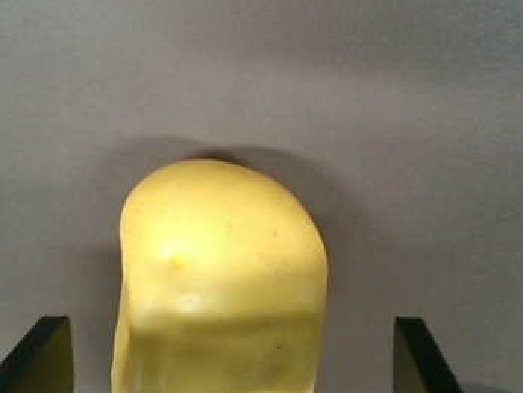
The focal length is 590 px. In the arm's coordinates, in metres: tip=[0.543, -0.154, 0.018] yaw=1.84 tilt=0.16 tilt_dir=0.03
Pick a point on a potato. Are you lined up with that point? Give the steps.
Potato: at (219, 320)
Going straight down, the gripper lands at: (232, 359)
Error right in the image ≈ 0.000 m
Error up in the image ≈ 0.026 m
Image right, in the arm's axes = (cos(yaw), sin(yaw)) = (cos(1.84), sin(1.84)) = (-0.266, 0.964)
Image up, in the arm's axes = (-sin(yaw), cos(yaw)) = (-0.964, -0.266)
Move = error right × image right + error up × image up = 0.000 × (-0.266, 0.964) + 0.026 × (-0.964, -0.266) = (-0.025, -0.007) m
New position = tip + move = (0.543, -0.154) + (-0.025, -0.007) = (0.518, -0.161) m
Distance to move = √((-0.025)² + (-0.007)²) = 0.026 m
Lined up (within 0.02 m)? 0.026 ≥ 0.02, so no
